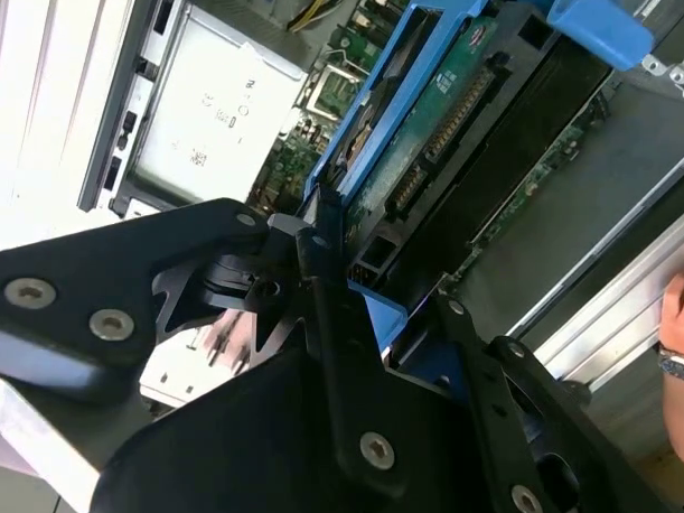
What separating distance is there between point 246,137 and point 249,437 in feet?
0.834

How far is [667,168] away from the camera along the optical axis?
292 mm

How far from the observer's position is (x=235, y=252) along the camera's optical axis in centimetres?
11.1

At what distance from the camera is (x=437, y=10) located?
0.487 feet

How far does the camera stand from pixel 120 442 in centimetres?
6.4

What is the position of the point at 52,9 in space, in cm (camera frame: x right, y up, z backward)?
(-26.3, 22.4, -39.3)

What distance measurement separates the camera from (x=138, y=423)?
68 mm

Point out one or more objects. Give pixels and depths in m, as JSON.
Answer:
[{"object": "watch", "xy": [678, 361], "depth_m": 0.559}]

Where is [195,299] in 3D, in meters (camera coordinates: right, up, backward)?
(-0.035, -0.010, -0.106)

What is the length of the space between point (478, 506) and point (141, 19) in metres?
0.281

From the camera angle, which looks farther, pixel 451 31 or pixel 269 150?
pixel 269 150

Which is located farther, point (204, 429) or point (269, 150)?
point (269, 150)

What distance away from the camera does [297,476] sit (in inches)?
2.53

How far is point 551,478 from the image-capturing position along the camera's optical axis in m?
0.098

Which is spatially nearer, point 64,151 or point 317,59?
point 317,59

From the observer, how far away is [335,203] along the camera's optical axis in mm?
155

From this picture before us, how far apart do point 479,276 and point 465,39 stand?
1.249 ft

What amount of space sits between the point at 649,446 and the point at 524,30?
2.595 meters
